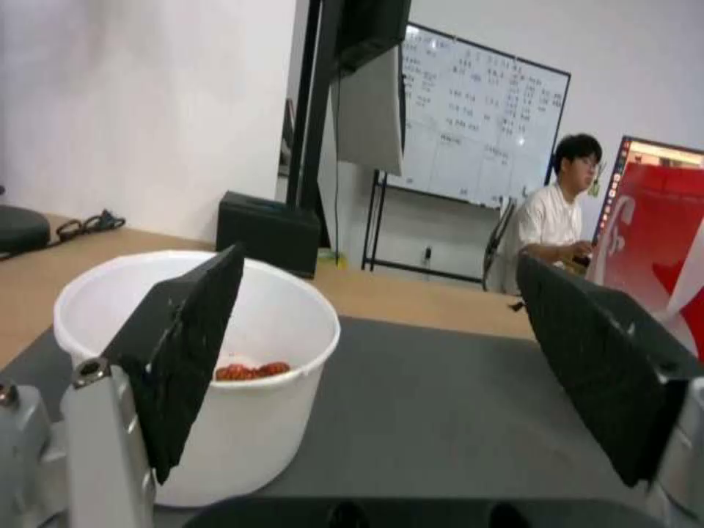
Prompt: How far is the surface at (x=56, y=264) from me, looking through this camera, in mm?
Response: Approximately 552 millimeters

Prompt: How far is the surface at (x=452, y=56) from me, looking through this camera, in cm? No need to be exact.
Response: Approximately 285 centimeters

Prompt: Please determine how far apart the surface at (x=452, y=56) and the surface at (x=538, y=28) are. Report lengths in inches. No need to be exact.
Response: Approximately 32 inches

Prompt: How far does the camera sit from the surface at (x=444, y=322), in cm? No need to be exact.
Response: Approximately 72 centimeters

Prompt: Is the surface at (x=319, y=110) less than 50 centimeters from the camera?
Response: No

